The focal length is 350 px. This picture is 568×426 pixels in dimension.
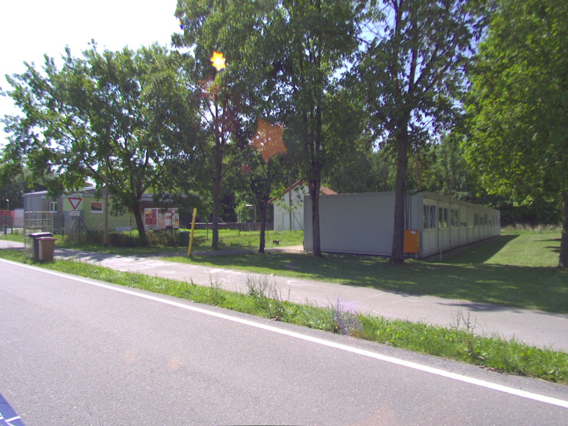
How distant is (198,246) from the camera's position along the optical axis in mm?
24650

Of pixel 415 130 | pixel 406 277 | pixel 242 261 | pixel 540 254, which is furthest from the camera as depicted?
pixel 540 254

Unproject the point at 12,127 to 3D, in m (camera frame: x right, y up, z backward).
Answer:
(-15.70, 4.79, -19.68)

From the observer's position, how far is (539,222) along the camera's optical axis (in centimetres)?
5272

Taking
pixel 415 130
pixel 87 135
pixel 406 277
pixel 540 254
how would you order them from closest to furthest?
1. pixel 406 277
2. pixel 415 130
3. pixel 540 254
4. pixel 87 135

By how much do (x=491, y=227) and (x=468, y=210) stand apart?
48.5ft

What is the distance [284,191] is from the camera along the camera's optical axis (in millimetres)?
19497

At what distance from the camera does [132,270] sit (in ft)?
34.3

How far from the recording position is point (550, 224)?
51.8 meters

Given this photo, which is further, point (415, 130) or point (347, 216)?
point (347, 216)

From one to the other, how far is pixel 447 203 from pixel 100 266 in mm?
17370

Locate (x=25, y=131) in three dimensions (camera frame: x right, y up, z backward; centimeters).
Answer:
(-1538, 470, -2028)

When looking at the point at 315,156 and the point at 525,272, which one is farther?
the point at 315,156

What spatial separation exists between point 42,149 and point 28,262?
15.6 meters

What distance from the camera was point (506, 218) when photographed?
5393cm

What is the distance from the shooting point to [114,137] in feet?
67.1

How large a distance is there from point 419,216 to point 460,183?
43.7m

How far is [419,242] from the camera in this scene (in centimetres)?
1544

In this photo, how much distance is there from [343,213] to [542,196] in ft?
60.4

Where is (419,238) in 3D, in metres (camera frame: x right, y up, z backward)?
(5.79, -1.05, -15.51)

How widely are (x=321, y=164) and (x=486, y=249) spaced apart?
13.7 meters

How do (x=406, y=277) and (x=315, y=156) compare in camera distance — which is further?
(x=315, y=156)

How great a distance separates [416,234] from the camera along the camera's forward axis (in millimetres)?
15184
